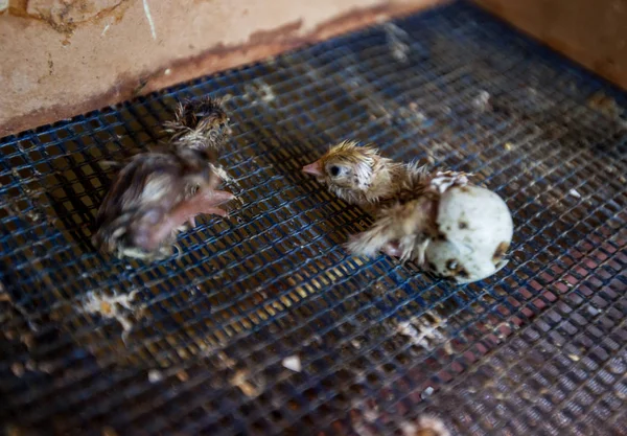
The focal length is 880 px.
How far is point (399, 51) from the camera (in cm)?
32.8
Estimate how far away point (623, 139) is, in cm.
30.6
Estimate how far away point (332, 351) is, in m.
0.228
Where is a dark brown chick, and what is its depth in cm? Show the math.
Location: (166, 186)
Edge pixels: (114, 253), (223, 109)
Size in the image = sqrt((223 - 114)^2 + (253 - 109)^2) = 181 px
True size: about 4.8 cm
Distance = focal length * true size / size in the image = 880 * 4.8 / 181 = 23.3 cm
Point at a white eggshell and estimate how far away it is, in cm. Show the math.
Location: (470, 234)
Edge pixels: (456, 279), (485, 189)
Size in the image = sqrt((485 - 456)^2 + (279 - 189)^2) = 95 px
True size: about 2.5 cm
Distance = focal length * true size / size in the image = 880 * 2.5 / 95 = 23.2 cm
